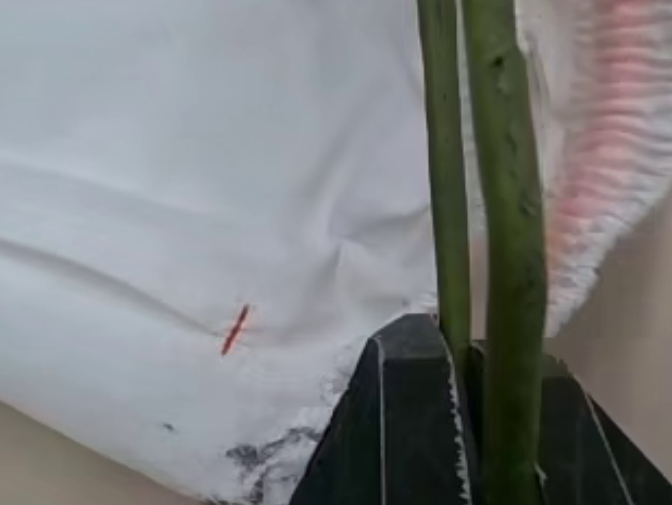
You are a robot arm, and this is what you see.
Of the surface at (446, 336) and the surface at (631, 162), which has the smaller depth?
The surface at (446, 336).

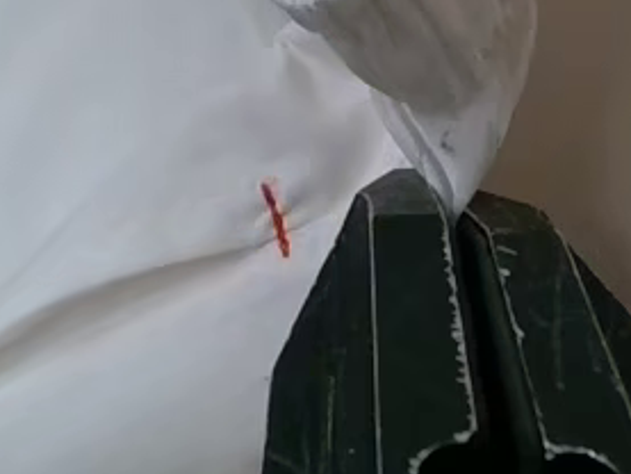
Of the surface at (329, 3) and the surface at (181, 292), which has the smaller depth?
The surface at (329, 3).

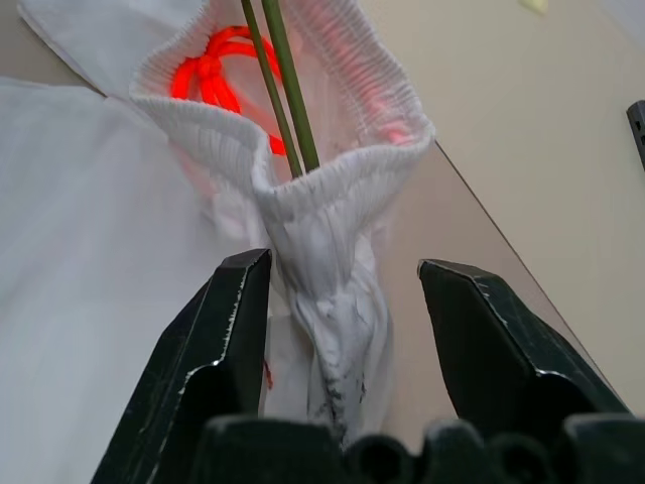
Of the surface at (97, 44) and the surface at (325, 27), which has the smaller depth?
The surface at (325, 27).

